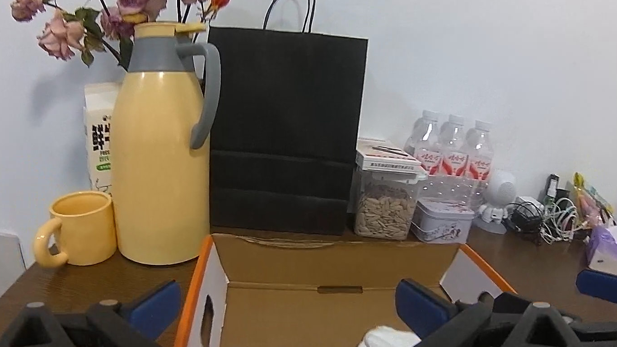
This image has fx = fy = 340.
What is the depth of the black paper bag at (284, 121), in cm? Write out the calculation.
Physical size ~ 33.0 cm
Endpoints: (281, 232), (288, 31)
Size in pixels = sqrt((288 - 281)**2 + (232 - 31)**2) = 201 px
Depth = focal length * physical size / size in pixels = 340 * 33.0 / 201 = 55.8 cm
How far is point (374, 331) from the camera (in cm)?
32.9
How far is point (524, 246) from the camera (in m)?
0.584
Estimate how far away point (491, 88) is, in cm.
60.8
